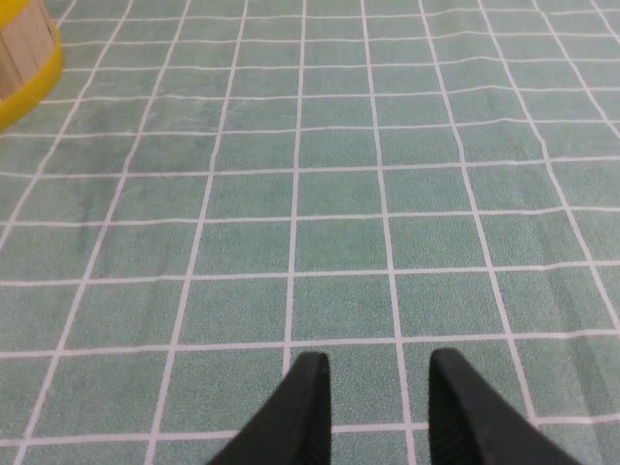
**Question:** What is the distance between the camera and the point at 272,94 in centimeters? Format: JSON
**Answer:** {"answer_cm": 39.2}

**Question:** camera to the point at 554,272 longer than camera to the point at 582,22? Format: JSON
**Answer:** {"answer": false}

**Question:** is the point at 228,240 behind the point at 518,339 depth-wise
Format: JSON
**Answer:** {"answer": true}

